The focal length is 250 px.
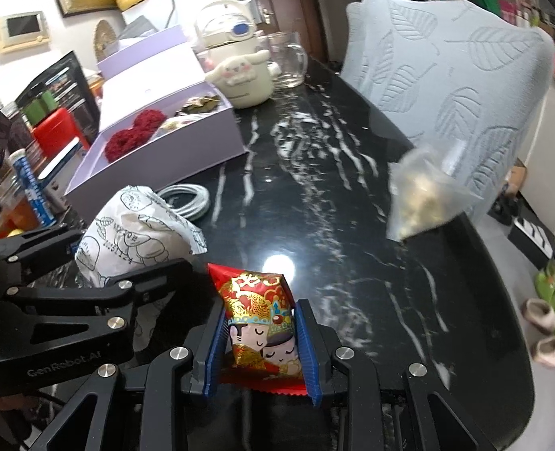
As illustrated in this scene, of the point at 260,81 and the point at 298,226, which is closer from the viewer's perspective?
the point at 298,226

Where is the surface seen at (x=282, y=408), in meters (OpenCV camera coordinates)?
(0.004, 0.095, 0.104)

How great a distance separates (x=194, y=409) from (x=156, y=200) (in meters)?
0.132

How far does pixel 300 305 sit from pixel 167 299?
88 millimetres

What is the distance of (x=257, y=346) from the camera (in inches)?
3.62

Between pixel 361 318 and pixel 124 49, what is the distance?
68.2 cm

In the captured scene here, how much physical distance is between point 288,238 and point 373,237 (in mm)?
62

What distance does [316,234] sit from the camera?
0.177 metres

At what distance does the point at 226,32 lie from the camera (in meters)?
0.266

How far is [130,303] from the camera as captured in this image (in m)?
0.096

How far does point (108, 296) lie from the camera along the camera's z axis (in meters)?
0.087

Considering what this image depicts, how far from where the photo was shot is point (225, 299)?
10.4 centimetres

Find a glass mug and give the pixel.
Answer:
[287, 63]

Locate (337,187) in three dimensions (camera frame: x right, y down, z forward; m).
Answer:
(0.052, -0.033, 0.207)

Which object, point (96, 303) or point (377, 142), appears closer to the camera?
point (96, 303)

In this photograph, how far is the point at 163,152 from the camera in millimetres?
234

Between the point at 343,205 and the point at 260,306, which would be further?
the point at 343,205

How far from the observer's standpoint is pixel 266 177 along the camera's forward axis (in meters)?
0.233
